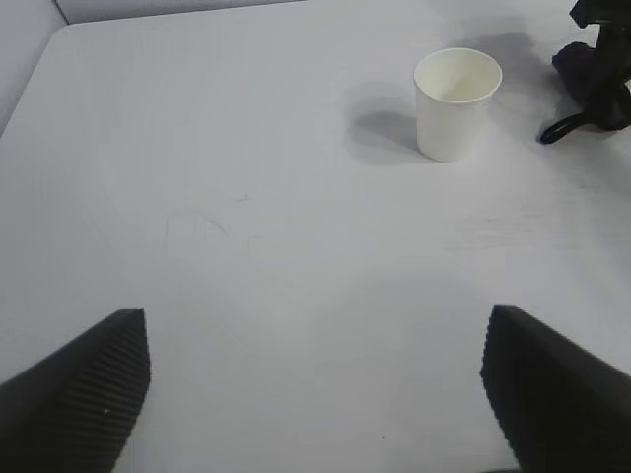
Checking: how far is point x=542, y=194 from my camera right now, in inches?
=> Approximately 17.7 inches.
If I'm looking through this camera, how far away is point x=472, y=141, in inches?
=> Approximately 18.5 inches.
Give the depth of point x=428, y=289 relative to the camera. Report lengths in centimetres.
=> Approximately 40.2 centimetres.
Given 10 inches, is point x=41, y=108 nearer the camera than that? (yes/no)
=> No.
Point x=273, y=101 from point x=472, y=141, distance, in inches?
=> Approximately 8.6 inches.
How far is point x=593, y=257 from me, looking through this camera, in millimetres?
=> Approximately 408 millimetres.
